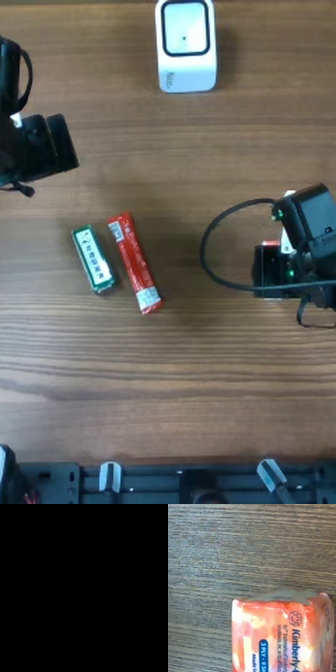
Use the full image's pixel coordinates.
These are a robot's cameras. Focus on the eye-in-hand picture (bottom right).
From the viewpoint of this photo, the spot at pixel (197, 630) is 14cm away.
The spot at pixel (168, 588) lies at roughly 14cm from the camera.
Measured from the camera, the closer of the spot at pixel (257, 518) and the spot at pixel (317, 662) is the spot at pixel (317, 662).
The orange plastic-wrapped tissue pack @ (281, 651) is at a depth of 7cm.
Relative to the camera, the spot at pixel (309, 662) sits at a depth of 7cm.
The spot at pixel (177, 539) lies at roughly 14cm from the camera.
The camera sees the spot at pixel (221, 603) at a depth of 13cm.
